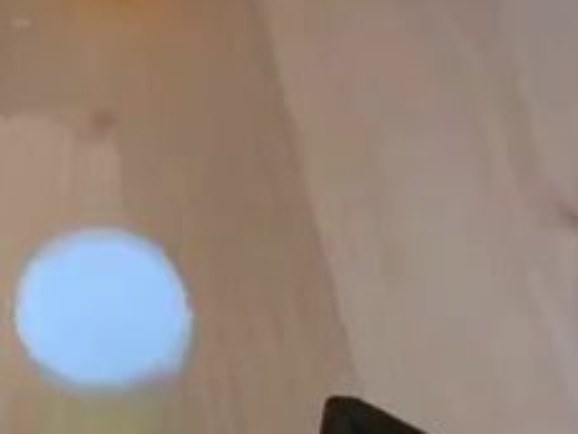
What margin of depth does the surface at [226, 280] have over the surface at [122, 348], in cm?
8

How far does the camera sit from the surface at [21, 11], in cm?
23

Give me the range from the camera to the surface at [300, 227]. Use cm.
21

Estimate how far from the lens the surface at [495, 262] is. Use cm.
22

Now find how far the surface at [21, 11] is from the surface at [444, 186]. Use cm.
12

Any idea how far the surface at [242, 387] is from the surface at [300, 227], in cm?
5

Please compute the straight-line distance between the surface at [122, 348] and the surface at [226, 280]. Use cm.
8

